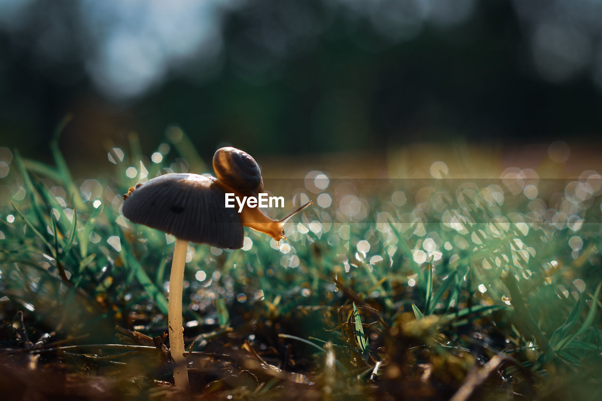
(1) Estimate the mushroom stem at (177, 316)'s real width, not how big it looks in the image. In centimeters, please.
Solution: 0.3 centimeters
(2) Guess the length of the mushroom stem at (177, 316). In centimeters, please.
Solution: 3.7 centimeters
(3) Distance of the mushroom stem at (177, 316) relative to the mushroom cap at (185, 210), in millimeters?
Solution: 27 millimeters
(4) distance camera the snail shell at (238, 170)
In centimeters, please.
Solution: 13.8 centimeters
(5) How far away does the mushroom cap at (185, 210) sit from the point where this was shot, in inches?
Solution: 5.3 inches
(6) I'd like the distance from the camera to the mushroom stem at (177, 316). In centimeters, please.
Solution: 14.0 centimeters
